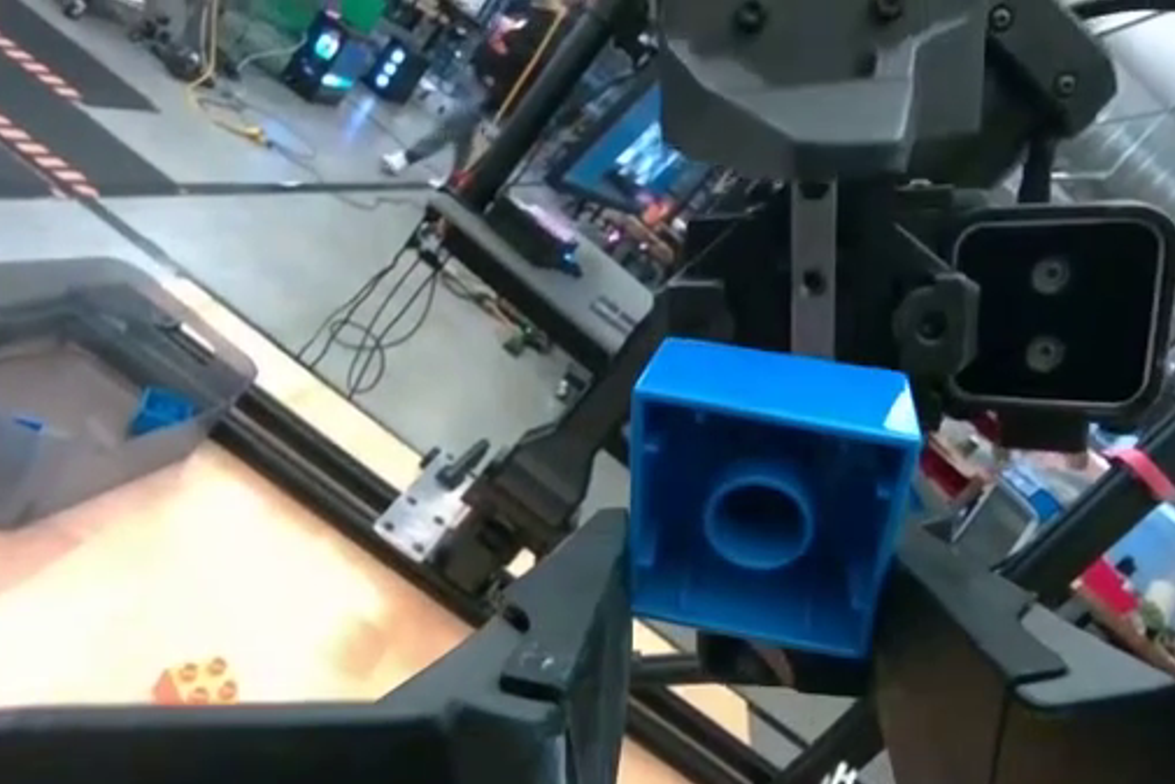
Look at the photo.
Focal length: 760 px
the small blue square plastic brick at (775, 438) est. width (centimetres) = 3.1
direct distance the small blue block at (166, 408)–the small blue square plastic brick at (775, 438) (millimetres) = 600
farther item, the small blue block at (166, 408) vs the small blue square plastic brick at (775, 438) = small blue block
